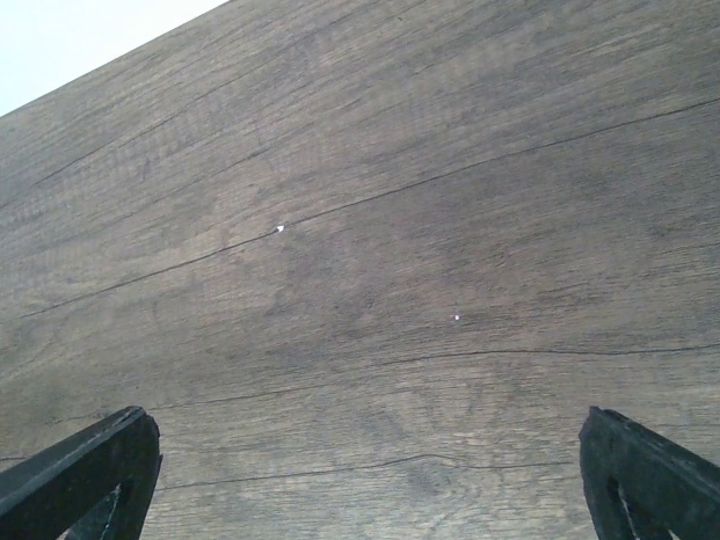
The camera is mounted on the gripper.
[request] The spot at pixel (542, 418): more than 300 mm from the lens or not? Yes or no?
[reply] no
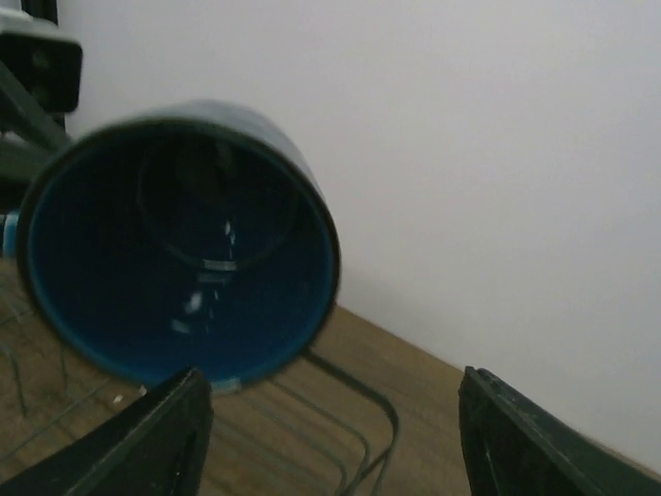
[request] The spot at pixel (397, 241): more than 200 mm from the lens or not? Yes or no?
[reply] yes
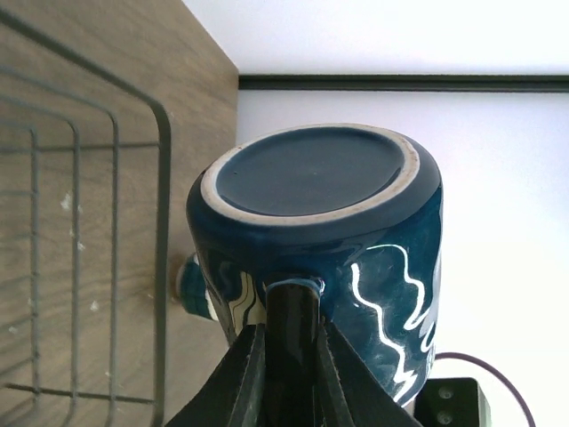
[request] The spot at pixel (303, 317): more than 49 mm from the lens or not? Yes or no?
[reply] yes
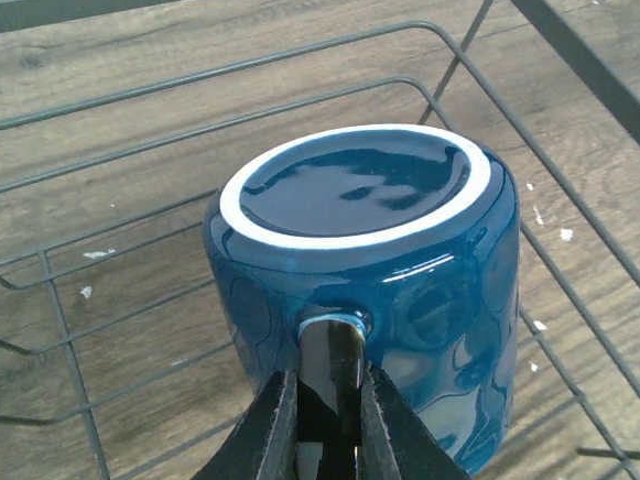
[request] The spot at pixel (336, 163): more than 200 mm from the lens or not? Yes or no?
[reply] no
